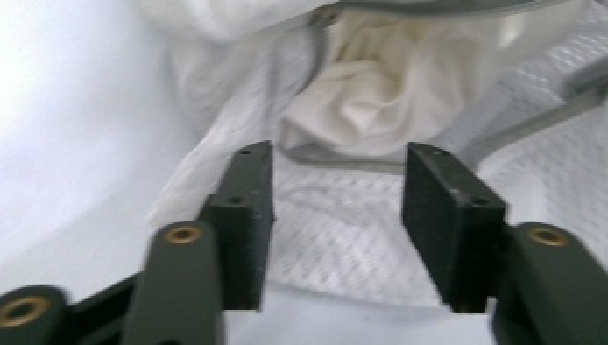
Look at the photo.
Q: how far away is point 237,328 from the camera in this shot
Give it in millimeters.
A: Roughly 125 mm
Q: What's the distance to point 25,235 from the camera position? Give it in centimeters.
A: Roughly 12.7 cm
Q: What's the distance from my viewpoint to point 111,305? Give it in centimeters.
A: Roughly 6.4 cm
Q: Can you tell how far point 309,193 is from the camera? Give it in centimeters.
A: Roughly 14.2 cm
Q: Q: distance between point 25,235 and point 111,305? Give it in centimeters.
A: Roughly 8.8 cm
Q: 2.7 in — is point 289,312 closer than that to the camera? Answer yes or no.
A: No
